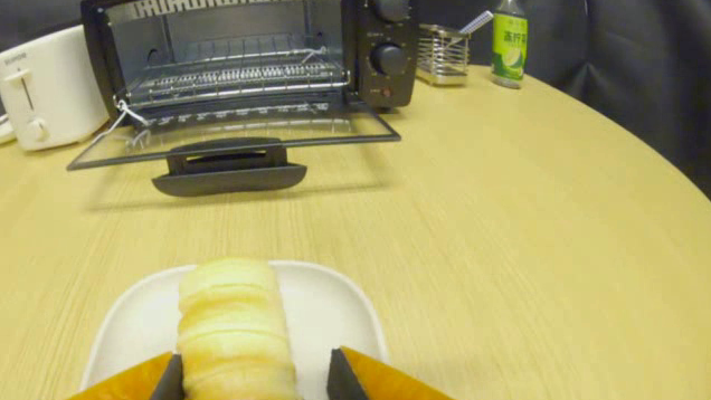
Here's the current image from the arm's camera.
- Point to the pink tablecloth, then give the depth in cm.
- Not in this picture.
- From where this photo was taken, how far away is point [439, 60]? Report lengths in cm.
- 50.5 centimetres.
- How far is the pale ridged bread roll at [233, 355] from me, looking through this camera? Report lengths in cm.
- 11.5 centimetres.
- Tell me the distance between point [35, 264] and the toaster oven at [250, 43]. Report lengths in cm.
- 49.2 centimetres.
- Please tell me the depth of the wide wooden table at [540, 221] as seen from the camera. Report lengths in cm.
- 25.7 centimetres.
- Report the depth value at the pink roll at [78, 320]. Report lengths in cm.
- No pink roll in view.
